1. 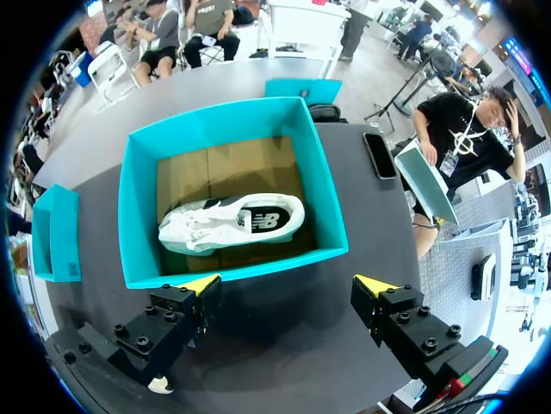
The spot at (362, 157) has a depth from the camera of 47 cm.
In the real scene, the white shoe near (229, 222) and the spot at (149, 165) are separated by 27 cm, point to point.
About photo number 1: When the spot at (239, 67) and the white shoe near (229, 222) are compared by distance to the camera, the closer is the white shoe near (229, 222).
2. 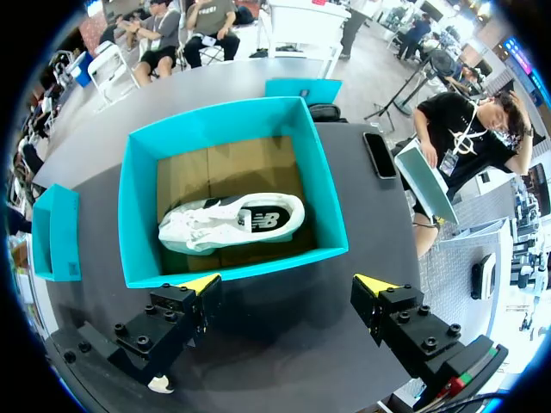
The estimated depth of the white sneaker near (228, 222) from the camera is 28 cm.
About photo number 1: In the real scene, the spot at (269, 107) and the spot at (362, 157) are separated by 29 cm, point to point.
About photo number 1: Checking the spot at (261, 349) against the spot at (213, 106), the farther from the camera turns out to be the spot at (261, 349).
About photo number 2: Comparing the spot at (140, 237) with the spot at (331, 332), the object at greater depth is the spot at (331, 332).
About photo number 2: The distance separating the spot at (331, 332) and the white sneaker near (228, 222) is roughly 35 cm.
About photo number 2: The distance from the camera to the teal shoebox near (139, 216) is 27 cm.
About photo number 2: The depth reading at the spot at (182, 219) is 28 cm.
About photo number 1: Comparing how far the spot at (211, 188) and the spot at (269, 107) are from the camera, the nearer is the spot at (269, 107).
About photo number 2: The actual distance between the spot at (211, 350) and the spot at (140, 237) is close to 30 cm.
